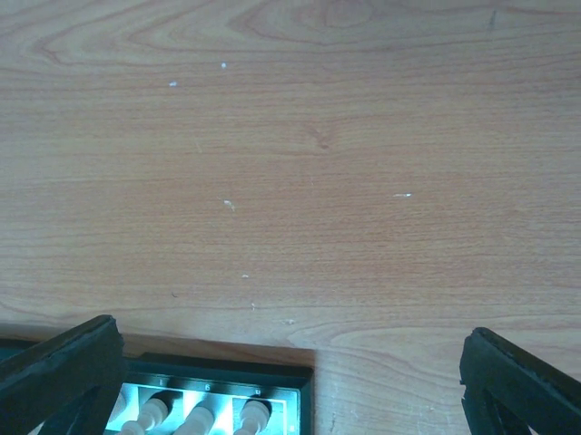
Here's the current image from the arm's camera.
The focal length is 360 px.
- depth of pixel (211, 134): 22.2 centimeters
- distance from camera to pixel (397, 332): 20.6 centimeters
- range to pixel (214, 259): 22.6 centimeters
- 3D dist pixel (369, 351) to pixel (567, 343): 10.5 centimeters
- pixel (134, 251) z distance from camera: 23.7 centimeters
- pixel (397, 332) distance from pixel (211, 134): 16.3 centimeters
